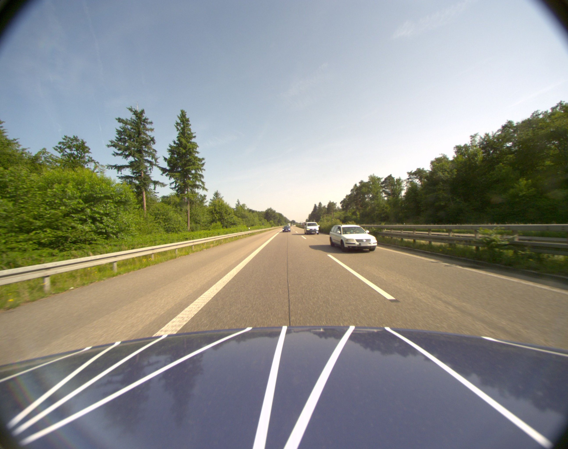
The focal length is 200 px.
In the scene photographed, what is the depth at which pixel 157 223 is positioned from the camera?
3760 centimetres

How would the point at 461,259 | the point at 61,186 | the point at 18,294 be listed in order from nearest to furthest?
the point at 18,294 < the point at 461,259 < the point at 61,186

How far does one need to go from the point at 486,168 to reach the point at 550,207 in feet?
46.2

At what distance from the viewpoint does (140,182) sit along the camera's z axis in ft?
140

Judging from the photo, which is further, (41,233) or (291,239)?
(291,239)

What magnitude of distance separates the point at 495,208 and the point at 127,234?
4508 centimetres

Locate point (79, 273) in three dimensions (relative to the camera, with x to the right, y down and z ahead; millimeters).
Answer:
(-5975, 1348, 5791)

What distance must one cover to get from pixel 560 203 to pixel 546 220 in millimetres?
2187

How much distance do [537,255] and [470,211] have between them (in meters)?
40.8

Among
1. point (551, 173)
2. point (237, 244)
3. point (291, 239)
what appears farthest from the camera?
point (551, 173)

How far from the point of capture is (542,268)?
5551mm

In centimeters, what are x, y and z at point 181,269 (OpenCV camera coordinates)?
(-423, 174, 814)

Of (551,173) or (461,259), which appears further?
(551,173)

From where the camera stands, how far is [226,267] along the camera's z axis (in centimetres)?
836

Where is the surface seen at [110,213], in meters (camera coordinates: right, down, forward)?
(-8.82, -0.67, 10.09)

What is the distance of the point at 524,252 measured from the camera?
6.22 m

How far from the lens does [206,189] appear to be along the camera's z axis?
50.8 metres

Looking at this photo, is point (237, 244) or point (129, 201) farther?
point (237, 244)

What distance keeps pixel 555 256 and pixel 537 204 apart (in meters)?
32.3

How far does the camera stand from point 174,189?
53.1 metres

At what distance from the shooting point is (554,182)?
2704 centimetres

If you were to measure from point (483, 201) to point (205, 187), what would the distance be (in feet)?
193

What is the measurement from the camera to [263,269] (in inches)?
305
